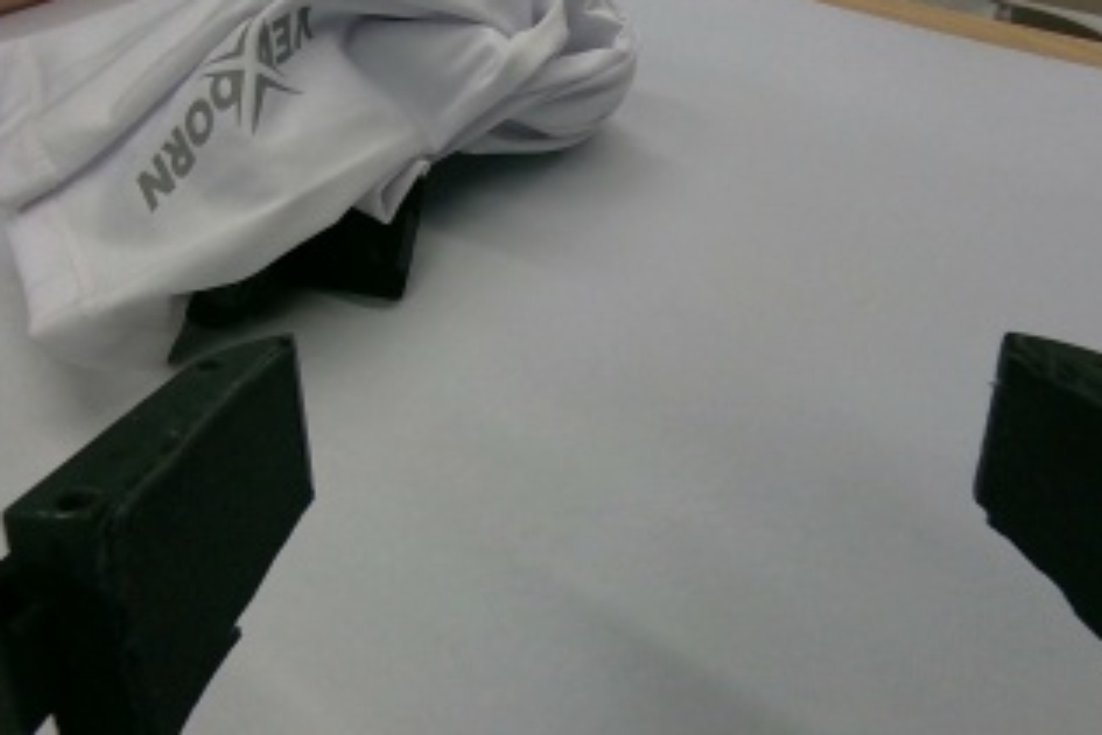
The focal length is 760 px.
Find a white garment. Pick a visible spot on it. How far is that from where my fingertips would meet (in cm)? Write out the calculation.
Where the fingertips would meet: pixel (636, 358), depth ≈ 11.2 cm
White garment: pixel (239, 110), depth ≈ 17.9 cm
Forward = object depth - fingertip depth = 17.9 - 11.2 = 6.7 cm
Right of the fingertips ≈ -8.8 cm
Down from the fingertips ≈ -5.5 cm
Straight-line distance = √(forward² + right² + down²) = √(6.7² + (-8.8)² + (-5.5)²) = 12.4 cm
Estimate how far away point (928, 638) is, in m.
0.147
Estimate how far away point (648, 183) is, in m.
0.267
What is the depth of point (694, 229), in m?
0.248
